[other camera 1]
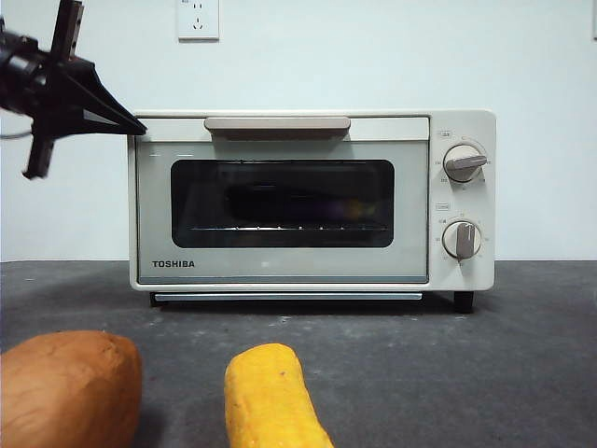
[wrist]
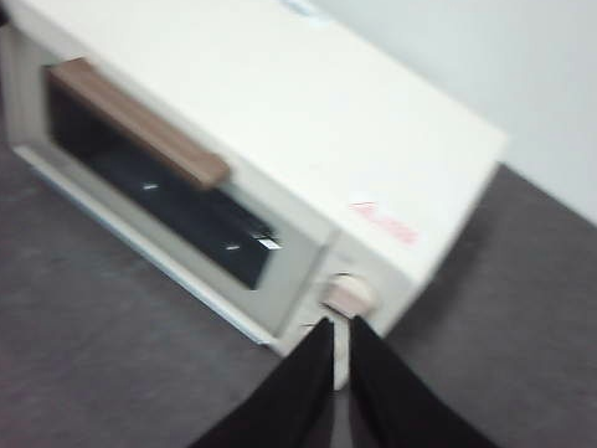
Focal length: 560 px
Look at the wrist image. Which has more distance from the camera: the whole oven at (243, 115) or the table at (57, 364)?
table
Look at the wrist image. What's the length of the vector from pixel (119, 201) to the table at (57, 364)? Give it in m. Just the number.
0.137
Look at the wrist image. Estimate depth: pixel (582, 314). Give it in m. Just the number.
0.660
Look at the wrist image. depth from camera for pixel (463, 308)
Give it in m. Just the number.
0.613
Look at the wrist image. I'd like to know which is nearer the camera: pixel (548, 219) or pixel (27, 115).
pixel (27, 115)
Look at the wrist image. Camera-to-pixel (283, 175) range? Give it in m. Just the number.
0.362
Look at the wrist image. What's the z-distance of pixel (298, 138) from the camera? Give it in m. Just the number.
0.389
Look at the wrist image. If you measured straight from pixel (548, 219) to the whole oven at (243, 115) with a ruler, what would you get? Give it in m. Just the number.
0.532
